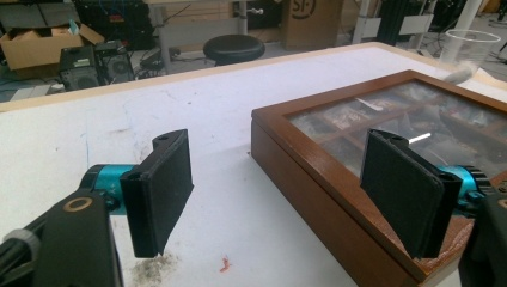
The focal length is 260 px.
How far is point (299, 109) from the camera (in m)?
0.293
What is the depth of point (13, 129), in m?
0.345
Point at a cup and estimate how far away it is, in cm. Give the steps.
Pixel: (469, 44)
Opposite edges: (462, 82), (474, 32)
Apparent size = √((474 - 462)² + (82 - 32)²) = 51 px
Real size ≈ 8.2 cm
Distance from the camera = focal length · real size / apparent size = 260 · 8.2 / 51 = 41.8 cm
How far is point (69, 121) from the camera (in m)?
0.362
